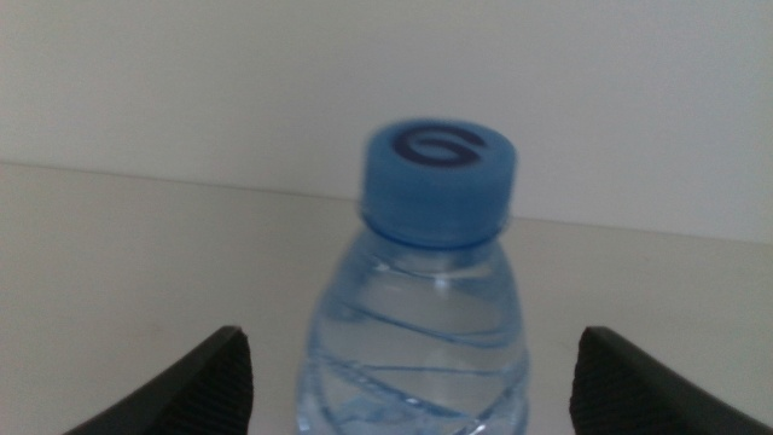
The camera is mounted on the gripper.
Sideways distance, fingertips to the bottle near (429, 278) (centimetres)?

right: 1.8 cm

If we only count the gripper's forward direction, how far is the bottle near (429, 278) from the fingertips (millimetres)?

193 mm

